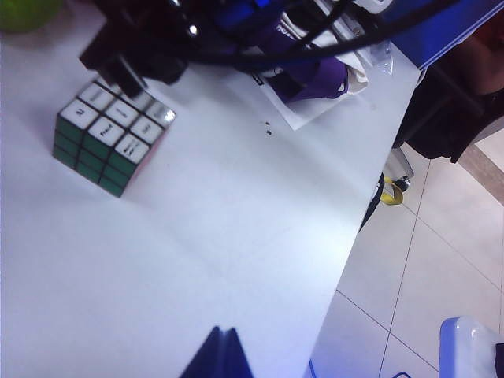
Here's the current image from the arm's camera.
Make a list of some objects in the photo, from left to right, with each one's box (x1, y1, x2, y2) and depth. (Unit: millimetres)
rubik's cube: [53, 78, 176, 197], 231 mm
purple cloth: [248, 24, 348, 103], 373 mm
clear plastic bag: [369, 41, 394, 76], 543 mm

